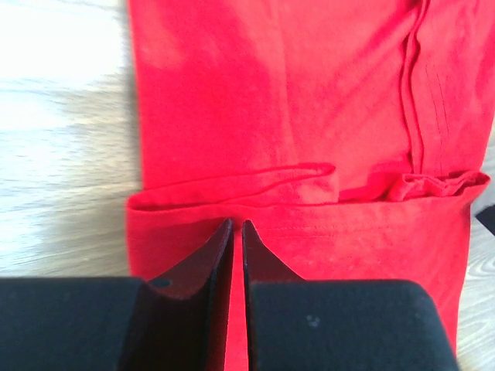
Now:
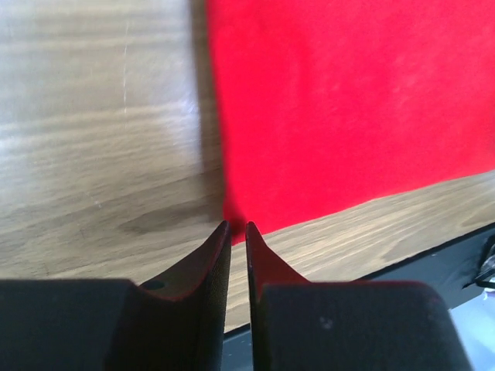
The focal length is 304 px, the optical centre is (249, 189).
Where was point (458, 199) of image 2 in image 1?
out of view
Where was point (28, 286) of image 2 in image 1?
on the gripper
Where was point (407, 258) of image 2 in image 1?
out of view
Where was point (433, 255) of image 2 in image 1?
out of view
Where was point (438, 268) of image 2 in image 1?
out of view
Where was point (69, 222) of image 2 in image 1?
out of view
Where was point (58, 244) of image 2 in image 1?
out of view
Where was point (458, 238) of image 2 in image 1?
out of view
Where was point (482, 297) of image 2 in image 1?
out of view
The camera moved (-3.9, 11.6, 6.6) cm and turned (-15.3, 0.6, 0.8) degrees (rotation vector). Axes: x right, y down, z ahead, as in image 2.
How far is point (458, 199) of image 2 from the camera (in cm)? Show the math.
Match in image 1: out of view, so can't triangulate
Depth by eye ≈ 27.7 cm
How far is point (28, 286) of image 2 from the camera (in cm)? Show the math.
Match in image 1: it moves with the camera, so can't triangulate
Depth by eye ≈ 3.3 cm
